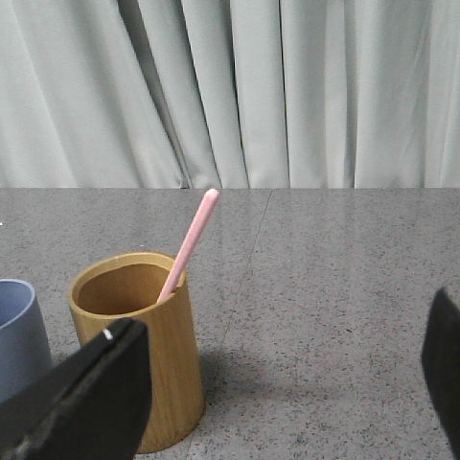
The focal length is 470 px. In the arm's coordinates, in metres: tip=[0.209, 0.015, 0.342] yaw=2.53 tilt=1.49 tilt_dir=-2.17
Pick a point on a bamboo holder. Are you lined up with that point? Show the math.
Bamboo holder: pixel (120, 287)
Where the gripper would land if lowered vertically: below the picture
Error right in the picture: about -0.137 m
Error up in the picture: about 0.220 m
Picture right, in the arm's axes = (cos(yaw), sin(yaw)) = (cos(2.53), sin(2.53)) = (-0.819, 0.574)
Picture up, in the arm's axes = (-sin(yaw), cos(yaw)) = (-0.574, -0.819)
Move = error right * picture right + error up * picture up = -0.137 * (-0.819, 0.574) + 0.220 * (-0.574, -0.819) = (-0.014, -0.259) m
New position = tip + move = (0.209, 0.015) + (-0.014, -0.259) = (0.195, -0.244) m
Distance to move = sqrt((-0.014)^2 + (-0.259)^2) = 0.259 m
Lined up (within 0.02 m)? 0.259 >= 0.02, so no
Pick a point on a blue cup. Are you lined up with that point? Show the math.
Blue cup: pixel (10, 345)
Where the gripper would land if lowered vertically: below the picture
Error right in the picture: about -0.209 m
Error up in the picture: about 0.180 m
Picture right, in the arm's axes = (cos(yaw), sin(yaw)) = (cos(2.53), sin(2.53)) = (-0.819, 0.574)
Picture up, in the arm's axes = (-sin(yaw), cos(yaw)) = (-0.574, -0.819)
Move = error right * picture right + error up * picture up = -0.209 * (-0.819, 0.574) + 0.180 * (-0.574, -0.819) = (0.068, -0.267) m
New position = tip + move = (0.209, 0.015) + (0.068, -0.267) = (0.277, -0.252) m
Distance to move = sqrt(0.068^2 + (-0.267)^2) = 0.276 m
Lined up (within 0.02 m)? 0.276 >= 0.02, so no
